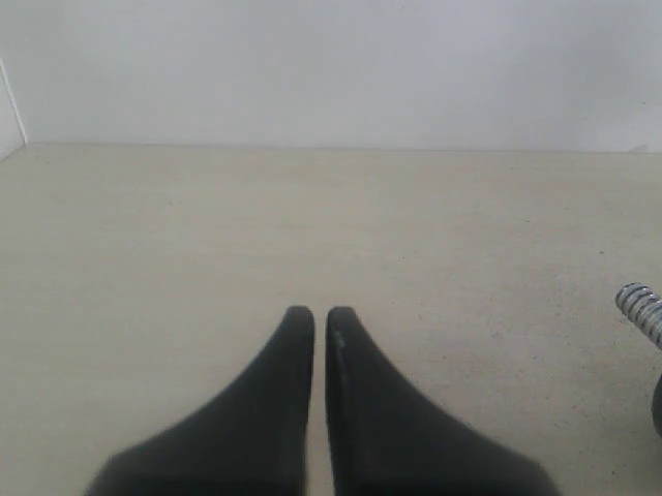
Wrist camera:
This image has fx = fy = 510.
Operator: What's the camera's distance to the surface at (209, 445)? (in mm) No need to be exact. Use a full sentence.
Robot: The surface at (209, 445) has a depth from the camera of 67 millimeters.
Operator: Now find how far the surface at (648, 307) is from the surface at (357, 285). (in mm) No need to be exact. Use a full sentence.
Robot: The direct distance between the surface at (357, 285) and the surface at (648, 307) works out to 202 millimeters.
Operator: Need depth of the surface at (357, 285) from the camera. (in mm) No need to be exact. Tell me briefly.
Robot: The surface at (357, 285) is at a depth of 421 millimeters.
